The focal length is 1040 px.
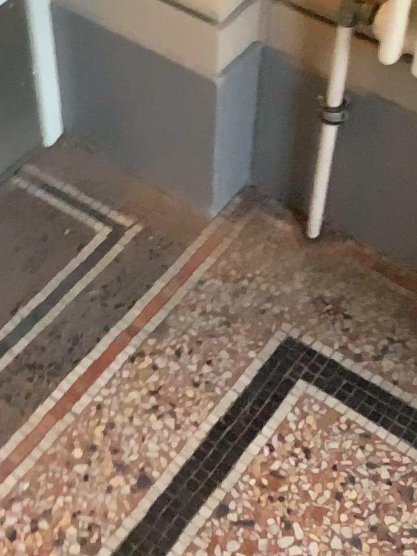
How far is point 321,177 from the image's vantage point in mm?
1595

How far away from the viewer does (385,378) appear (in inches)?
59.1

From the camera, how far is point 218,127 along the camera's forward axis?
5.05 feet

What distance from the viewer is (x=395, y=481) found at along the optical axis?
1403mm

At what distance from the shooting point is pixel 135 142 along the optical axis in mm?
1675

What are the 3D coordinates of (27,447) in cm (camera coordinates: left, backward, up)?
(24, -142, -23)

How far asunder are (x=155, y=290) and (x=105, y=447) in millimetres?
273

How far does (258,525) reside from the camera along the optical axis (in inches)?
53.3

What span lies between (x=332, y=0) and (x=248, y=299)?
1.52 ft

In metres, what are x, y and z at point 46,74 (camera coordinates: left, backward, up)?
(0.26, -1.64, 0.33)

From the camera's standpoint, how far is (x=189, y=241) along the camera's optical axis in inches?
64.8

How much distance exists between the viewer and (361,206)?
1608mm

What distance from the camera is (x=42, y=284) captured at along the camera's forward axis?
158 centimetres

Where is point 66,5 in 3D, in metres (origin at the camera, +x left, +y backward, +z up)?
(0.21, -1.55, 0.41)
